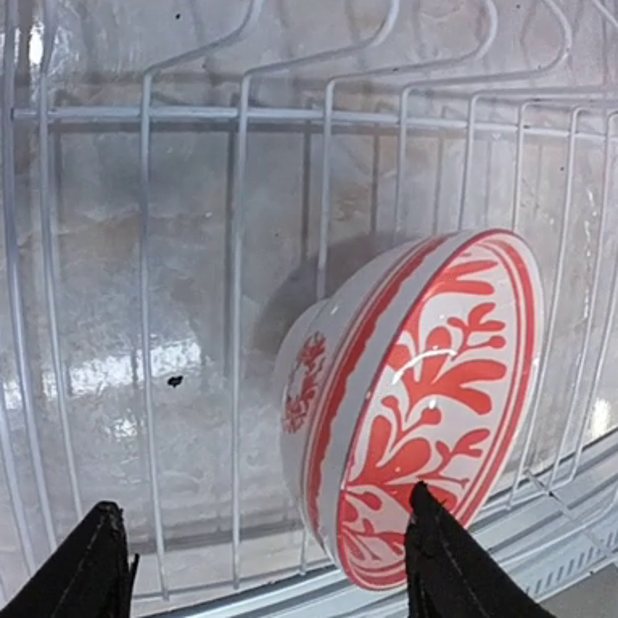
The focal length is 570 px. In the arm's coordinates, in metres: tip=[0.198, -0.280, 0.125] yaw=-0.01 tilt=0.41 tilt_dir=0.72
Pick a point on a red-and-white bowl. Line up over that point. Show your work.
Red-and-white bowl: at (406, 372)
Going straight down, the gripper lands at: (161, 326)
Offset right in the picture ≈ 0.076 m
Offset up in the picture ≈ -0.011 m
Picture right, in the arm's axes = (cos(yaw), sin(yaw)) = (cos(-0.01), sin(-0.01)) = (1.000, -0.010)
Picture up, in the arm's axes = (-sin(yaw), cos(yaw)) = (0.010, 1.000)
Move = offset right × picture right + offset up × picture up = 0.076 × (1.000, -0.010) + (-0.011) × (0.010, 1.000) = (0.076, -0.012) m
Goal = tip + move = (0.198, -0.280) + (0.076, -0.012) = (0.274, -0.292) m
Length of the move = √(0.076² + (-0.012)²) = 0.077 m
Lined up before moving (within 0.02 m)? 0.077 ≥ 0.02, so no
